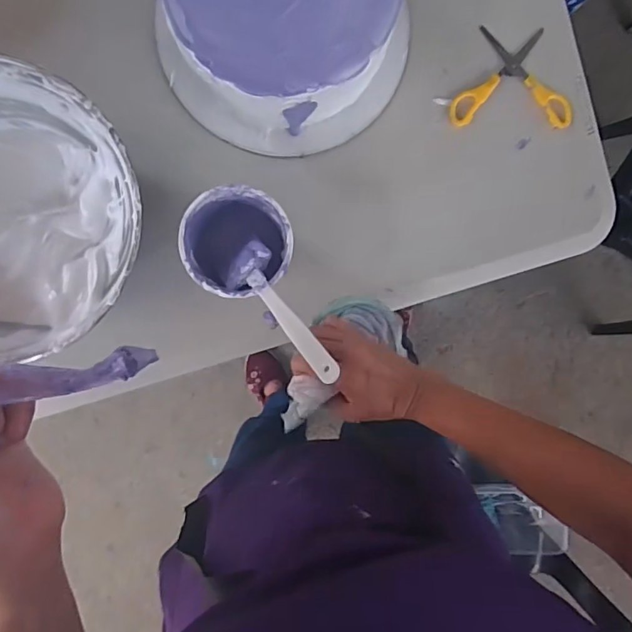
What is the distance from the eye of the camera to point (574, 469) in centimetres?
35.7

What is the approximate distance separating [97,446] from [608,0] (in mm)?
1595

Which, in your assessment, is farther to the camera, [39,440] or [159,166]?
[39,440]

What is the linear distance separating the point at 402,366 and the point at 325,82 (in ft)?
0.809

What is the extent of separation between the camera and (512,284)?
123.5 centimetres

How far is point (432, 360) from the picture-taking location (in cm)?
122.1

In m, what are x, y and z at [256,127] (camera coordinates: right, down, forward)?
(-0.058, -0.184, 0.489)

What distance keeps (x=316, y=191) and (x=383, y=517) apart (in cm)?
34.3

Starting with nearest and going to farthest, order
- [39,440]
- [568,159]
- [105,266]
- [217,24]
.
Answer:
[217,24]
[105,266]
[568,159]
[39,440]

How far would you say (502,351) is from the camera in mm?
1230

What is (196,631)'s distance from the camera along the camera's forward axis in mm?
277

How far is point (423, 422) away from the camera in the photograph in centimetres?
42.1

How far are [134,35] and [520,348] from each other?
106.1 cm

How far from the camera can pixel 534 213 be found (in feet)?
1.704

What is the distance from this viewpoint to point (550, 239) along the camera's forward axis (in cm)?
52.2

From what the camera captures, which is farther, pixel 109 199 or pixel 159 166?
pixel 159 166

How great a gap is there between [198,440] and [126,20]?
92.8 centimetres

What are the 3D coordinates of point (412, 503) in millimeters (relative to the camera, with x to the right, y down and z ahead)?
(74, 144, 385)

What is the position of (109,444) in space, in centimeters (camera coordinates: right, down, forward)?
(-48.1, 29.9, 116.5)

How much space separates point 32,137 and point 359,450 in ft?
1.373

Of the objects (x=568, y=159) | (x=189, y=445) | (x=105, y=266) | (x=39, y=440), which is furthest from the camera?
(x=189, y=445)

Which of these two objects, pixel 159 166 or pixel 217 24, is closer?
pixel 217 24

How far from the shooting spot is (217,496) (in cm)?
51.4
